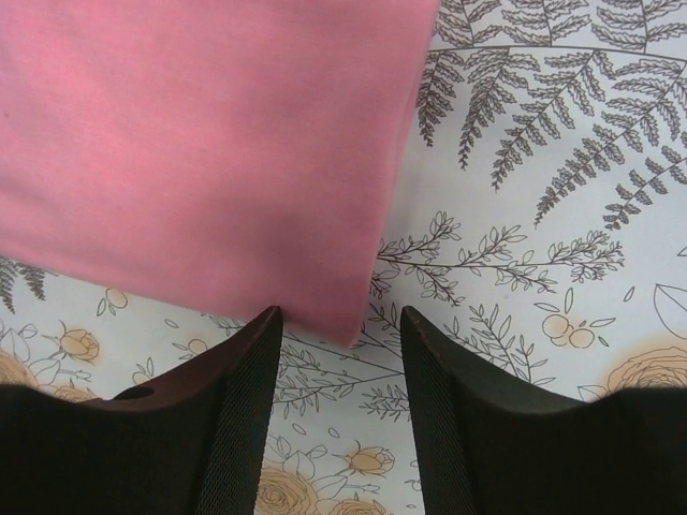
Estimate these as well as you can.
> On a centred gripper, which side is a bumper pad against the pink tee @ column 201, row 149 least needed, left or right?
right
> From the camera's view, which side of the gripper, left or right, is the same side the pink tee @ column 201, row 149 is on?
left
